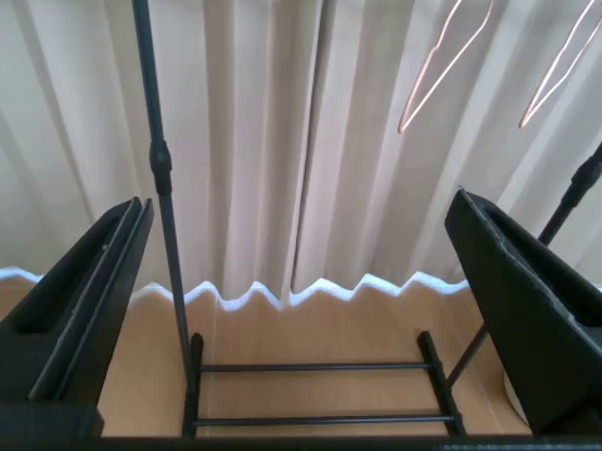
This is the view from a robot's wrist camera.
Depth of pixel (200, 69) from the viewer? The camera is 0.95 m from pixel (200, 69).
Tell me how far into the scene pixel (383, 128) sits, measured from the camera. Maybe 1.08 m.
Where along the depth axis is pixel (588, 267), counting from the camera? That's 1.60 m.
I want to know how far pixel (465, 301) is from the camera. Depth: 1.59 m.
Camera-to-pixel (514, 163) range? It's 1.23 m away.
